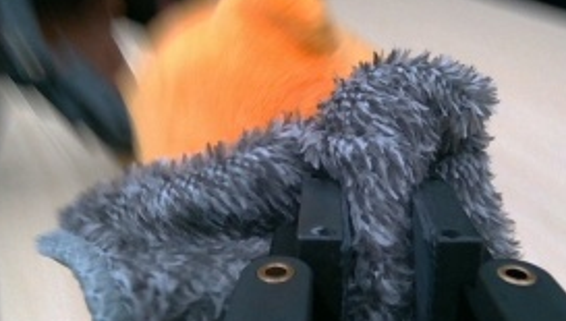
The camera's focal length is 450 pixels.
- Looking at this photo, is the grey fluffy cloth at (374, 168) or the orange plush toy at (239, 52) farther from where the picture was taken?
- It's the orange plush toy.
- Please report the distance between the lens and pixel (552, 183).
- 24.7 cm or so.
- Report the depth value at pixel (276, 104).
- It's 13.2 cm away.
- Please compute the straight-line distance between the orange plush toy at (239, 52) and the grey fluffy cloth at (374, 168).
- Around 6.8 cm, point to point.
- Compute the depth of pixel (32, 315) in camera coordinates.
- It's 20.9 cm away.
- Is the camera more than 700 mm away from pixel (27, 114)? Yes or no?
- No.
